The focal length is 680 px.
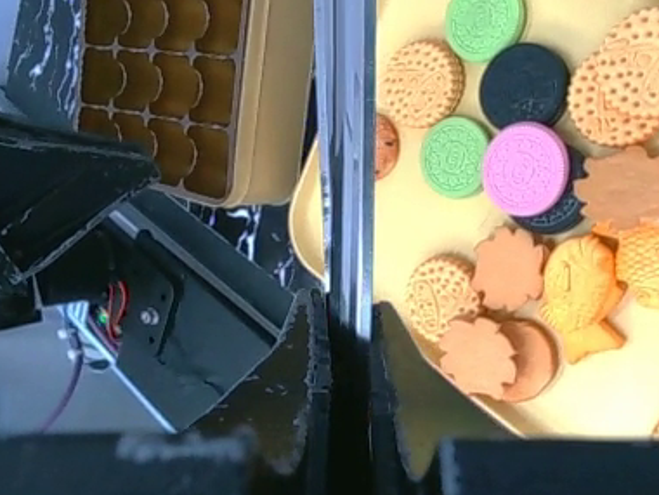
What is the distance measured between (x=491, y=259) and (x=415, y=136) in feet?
0.282

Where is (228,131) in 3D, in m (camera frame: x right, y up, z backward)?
(-0.062, 0.071, -0.417)

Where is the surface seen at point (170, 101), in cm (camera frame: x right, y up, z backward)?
(-10.6, 9.8, -45.6)

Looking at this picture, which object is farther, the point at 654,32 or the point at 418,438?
the point at 654,32

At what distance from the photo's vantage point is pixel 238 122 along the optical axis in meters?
0.397

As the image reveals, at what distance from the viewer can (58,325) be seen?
66.0cm

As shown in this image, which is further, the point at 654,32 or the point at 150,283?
the point at 150,283

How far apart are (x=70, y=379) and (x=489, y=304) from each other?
0.455 metres

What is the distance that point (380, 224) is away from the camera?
1.328 ft

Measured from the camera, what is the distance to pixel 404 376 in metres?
0.096

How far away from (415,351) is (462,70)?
281mm

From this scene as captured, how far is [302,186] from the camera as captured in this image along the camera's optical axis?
431 millimetres

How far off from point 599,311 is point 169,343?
0.347 meters

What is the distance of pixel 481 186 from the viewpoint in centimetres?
35.4

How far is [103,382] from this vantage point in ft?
2.027

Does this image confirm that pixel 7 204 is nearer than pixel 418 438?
No

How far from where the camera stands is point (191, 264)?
0.548 metres

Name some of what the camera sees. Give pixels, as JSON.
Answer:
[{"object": "thin metal strip", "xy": [352, 58]}]
